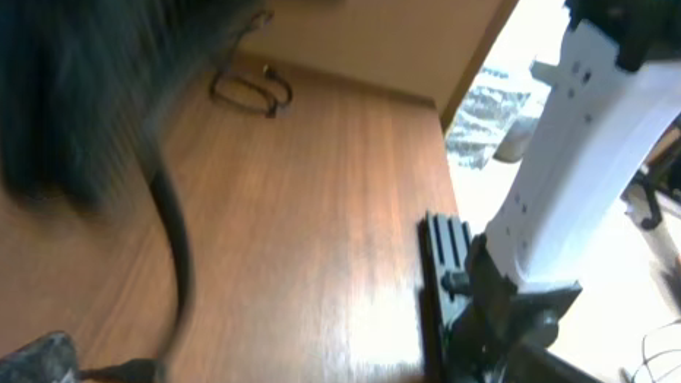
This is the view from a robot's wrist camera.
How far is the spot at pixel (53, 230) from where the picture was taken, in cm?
48.4 centimetres
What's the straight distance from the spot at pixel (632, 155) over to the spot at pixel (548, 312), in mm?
159 millimetres
